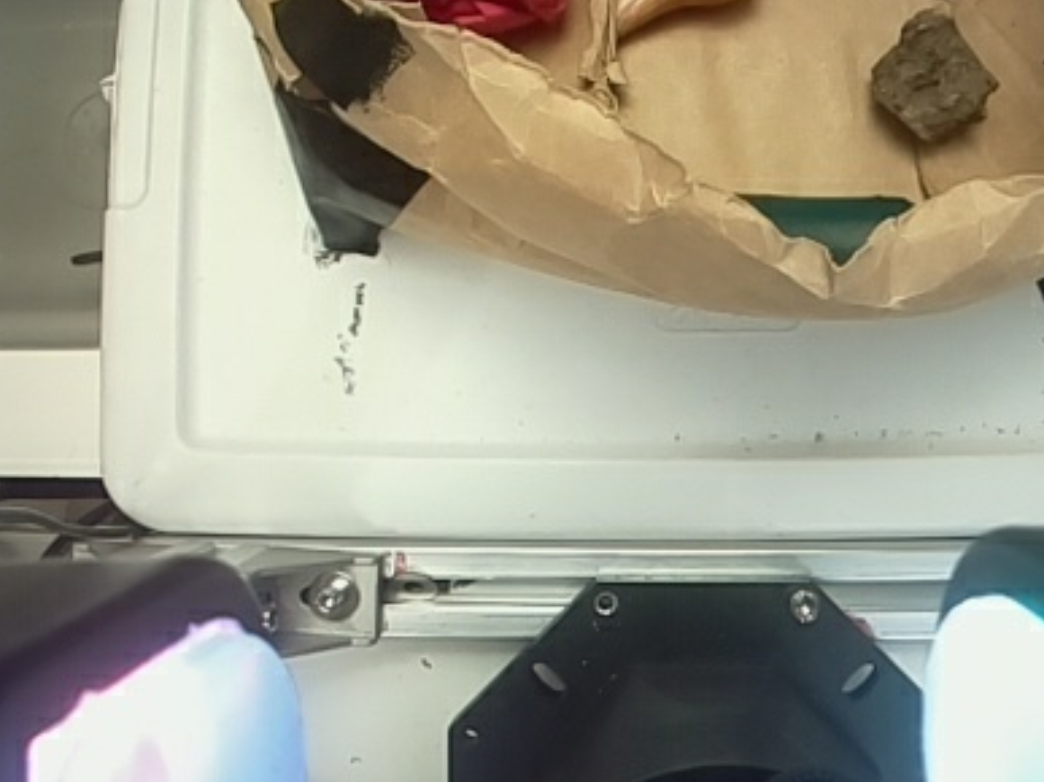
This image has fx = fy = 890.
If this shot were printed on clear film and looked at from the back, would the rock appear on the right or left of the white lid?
Left
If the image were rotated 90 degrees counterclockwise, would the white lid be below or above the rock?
Below
